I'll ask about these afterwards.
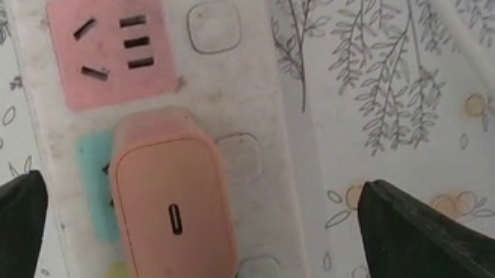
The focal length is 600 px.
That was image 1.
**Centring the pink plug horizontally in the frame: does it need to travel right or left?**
Right

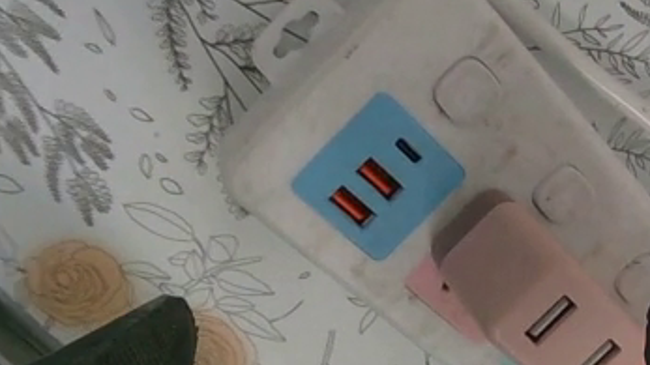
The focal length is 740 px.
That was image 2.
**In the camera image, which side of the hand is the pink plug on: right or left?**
Right

